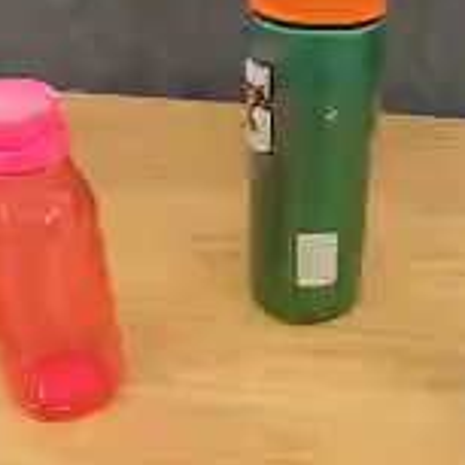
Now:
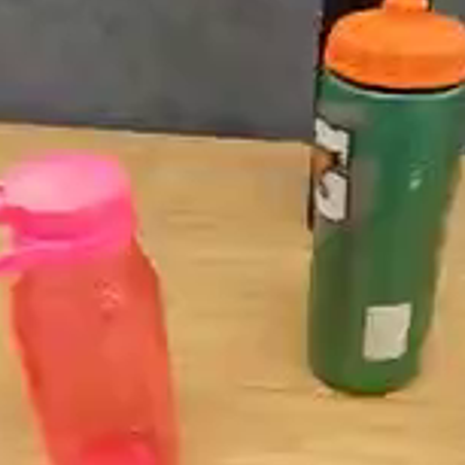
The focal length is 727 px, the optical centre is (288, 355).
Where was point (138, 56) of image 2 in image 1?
[111, 22]
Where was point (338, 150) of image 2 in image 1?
[262, 85]
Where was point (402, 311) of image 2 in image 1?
[330, 239]
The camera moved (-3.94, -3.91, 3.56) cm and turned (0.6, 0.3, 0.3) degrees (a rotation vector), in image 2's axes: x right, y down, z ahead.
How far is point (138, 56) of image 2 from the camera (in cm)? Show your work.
Match in image 1: (111, 22)
Lens distortion: small
Without the rotation = (111, 22) rotated by (-0.6, -0.3, -0.3) degrees = (106, 32)
Shift in x = 106 - 138 = -32 px
Pixels from centre = 106 - 288 = -182 px
Depth = (focal length * move right - pixels from centre * move ahead) / shift = (727 * (-3.94) - (-182) * 3.56) / (-32) = (-2864.38 - (-647.92)) / (-32) = -2216.46 / (-32) = 69.3 cm
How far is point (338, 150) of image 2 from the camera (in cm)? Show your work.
Match in image 1: (262, 85)
Lens distortion: small
Without the rotation = (262, 85) rotated by (-0.6, -0.3, -0.3) degrees = (257, 94)
Shift in x = 257 - 338 = -81 px
Pixels from centre = 257 - 288 = -31 px
Depth = (focal length * move right - pixels from centre * move ahead) / shift = (727 * (-3.94) - (-31) * 3.56) / (-81) = (-2864.38 - (-110.36)) / (-81) = -2754.02 / (-81) = 34.0 cm
